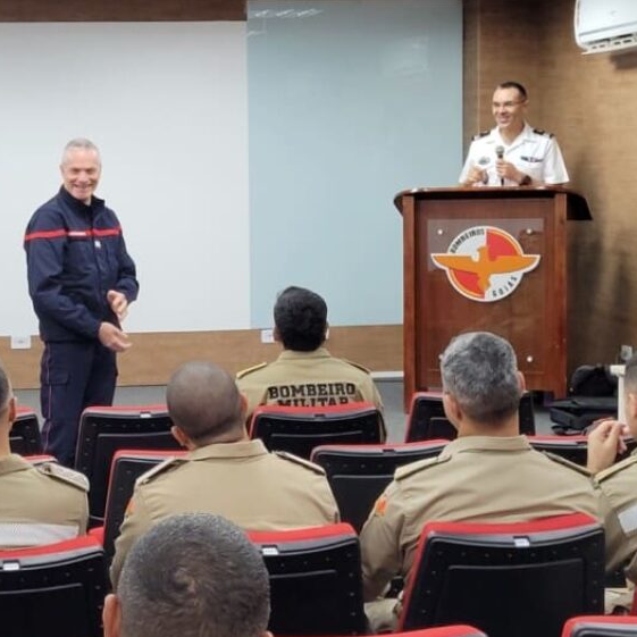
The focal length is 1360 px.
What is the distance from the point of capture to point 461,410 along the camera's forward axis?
321cm

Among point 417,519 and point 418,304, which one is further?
point 418,304

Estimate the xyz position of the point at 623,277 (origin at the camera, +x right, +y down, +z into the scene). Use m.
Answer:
(1.91, -0.26, 8.48)

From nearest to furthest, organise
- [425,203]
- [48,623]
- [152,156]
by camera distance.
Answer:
[48,623] < [425,203] < [152,156]

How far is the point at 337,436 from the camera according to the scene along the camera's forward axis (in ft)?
14.2

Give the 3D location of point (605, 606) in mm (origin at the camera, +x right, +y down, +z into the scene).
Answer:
(643, 646, 3039)

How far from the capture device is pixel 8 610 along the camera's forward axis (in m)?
2.61

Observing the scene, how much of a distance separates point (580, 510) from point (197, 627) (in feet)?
6.07

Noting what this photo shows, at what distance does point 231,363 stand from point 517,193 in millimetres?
2726

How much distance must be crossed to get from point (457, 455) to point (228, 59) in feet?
21.9

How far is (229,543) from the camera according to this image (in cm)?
145

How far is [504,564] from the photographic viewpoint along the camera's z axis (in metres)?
2.66

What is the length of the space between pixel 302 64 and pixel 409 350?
102 inches

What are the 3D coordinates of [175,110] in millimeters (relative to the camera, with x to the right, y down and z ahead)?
(-982, -1426, 9314)

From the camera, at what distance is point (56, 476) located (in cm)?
314

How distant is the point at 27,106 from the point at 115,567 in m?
6.78

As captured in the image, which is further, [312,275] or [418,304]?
[312,275]

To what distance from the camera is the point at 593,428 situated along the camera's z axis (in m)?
3.81

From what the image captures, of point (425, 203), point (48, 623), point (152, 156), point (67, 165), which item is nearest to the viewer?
point (48, 623)

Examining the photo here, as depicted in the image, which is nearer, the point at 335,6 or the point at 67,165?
the point at 67,165

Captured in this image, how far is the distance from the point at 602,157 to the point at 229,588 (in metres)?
7.60

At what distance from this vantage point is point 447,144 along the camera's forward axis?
9.62m

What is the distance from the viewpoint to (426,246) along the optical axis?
7908 millimetres
